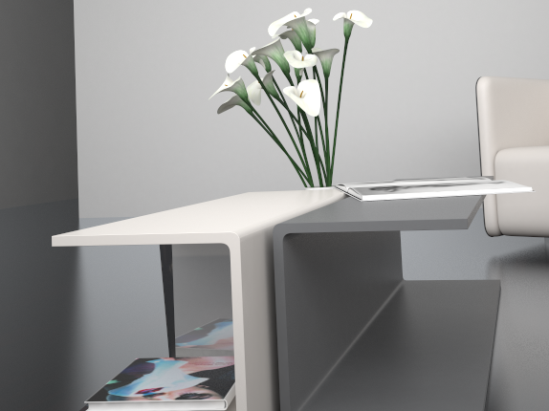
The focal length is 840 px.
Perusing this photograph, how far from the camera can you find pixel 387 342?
5.89 ft

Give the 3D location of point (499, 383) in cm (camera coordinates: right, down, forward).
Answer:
(40, 31, 152)

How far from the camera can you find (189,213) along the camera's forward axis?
161 centimetres

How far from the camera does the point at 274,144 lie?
5.38 metres

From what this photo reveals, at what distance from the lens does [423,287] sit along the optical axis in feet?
7.91

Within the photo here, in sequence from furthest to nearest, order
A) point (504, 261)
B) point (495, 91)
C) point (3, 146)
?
point (3, 146) → point (495, 91) → point (504, 261)

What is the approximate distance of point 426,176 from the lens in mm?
5095

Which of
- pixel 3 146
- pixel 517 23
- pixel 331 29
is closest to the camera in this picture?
pixel 517 23

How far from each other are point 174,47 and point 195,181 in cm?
90

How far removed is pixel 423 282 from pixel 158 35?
11.8 feet

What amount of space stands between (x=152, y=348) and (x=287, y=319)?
0.69 metres

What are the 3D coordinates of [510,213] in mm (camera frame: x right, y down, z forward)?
(868, 30, 3104)

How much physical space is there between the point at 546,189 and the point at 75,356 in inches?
71.1

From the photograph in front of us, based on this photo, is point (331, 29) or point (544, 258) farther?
point (331, 29)

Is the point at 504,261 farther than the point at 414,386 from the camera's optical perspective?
Yes

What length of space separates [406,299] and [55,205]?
573cm

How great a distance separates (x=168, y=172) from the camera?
5629mm

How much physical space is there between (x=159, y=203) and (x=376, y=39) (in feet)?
5.90

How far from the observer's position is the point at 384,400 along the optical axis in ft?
4.63

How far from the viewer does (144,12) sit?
5595mm

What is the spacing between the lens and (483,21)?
490 cm

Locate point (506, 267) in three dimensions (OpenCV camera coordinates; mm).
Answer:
(760, 200, 2787)

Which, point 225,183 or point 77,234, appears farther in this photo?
point 225,183
